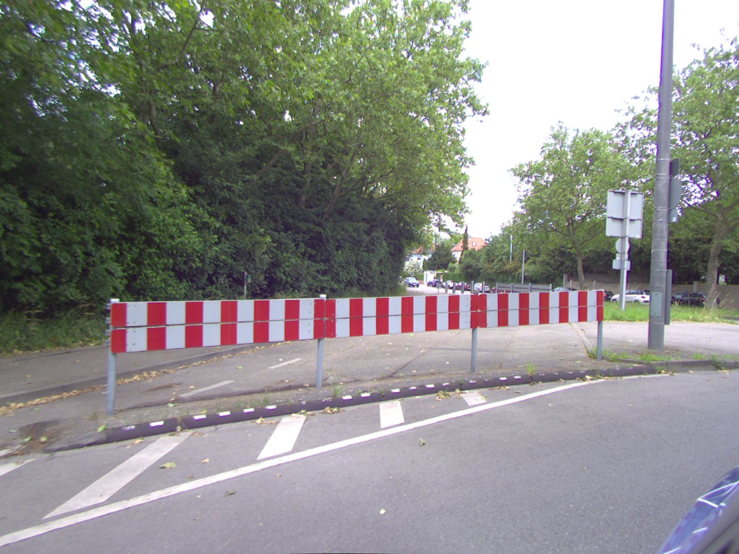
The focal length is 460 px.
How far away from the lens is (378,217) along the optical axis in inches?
1026

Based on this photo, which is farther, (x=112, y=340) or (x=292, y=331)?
(x=292, y=331)

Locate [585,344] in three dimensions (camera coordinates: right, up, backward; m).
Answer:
(4.32, -1.30, -9.46)

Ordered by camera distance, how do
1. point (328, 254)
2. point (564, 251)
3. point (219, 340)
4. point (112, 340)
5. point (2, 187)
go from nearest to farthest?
point (112, 340) → point (219, 340) → point (2, 187) → point (328, 254) → point (564, 251)

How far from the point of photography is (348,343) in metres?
10.3

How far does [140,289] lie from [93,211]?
2310mm

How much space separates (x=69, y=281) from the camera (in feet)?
26.8

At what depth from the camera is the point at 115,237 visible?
934 centimetres

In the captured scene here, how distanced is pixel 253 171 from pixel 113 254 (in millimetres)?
7019

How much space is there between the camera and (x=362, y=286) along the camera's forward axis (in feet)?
75.5

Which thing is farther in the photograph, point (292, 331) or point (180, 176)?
point (180, 176)

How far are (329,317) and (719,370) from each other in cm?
628

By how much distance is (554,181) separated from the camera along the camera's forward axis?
117 feet

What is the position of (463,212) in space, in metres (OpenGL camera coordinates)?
(5.82, 3.84, -28.79)

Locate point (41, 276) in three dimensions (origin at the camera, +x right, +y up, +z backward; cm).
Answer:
(-592, 1, -796)

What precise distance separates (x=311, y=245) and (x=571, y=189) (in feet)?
75.1

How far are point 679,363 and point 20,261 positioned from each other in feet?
36.8

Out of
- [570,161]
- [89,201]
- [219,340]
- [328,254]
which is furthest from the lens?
[570,161]

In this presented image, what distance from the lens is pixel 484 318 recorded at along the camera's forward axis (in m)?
7.09

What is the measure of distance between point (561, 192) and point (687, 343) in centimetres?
2709

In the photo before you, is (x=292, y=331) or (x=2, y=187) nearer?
(x=292, y=331)

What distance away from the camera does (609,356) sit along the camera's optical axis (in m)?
8.02

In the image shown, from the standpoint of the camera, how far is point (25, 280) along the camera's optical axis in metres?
7.80
